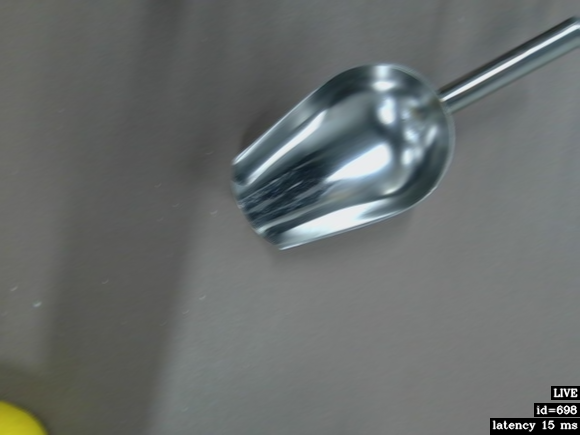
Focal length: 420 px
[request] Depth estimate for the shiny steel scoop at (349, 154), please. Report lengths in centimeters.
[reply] 28.0cm.
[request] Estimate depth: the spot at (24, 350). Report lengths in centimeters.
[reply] 30.3cm.
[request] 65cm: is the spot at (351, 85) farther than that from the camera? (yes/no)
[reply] No.
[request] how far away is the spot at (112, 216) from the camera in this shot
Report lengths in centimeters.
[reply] 29.7cm.
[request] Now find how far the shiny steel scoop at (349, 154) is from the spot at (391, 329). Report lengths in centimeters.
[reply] 13.6cm.
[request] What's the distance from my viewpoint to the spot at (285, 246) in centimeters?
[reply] 29.0cm.
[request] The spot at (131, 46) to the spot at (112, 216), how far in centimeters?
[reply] 11.8cm.
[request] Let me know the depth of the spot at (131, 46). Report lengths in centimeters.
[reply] 28.8cm.
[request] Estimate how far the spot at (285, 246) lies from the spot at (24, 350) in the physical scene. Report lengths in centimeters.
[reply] 20.5cm.
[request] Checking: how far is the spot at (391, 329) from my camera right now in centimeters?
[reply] 31.5cm.
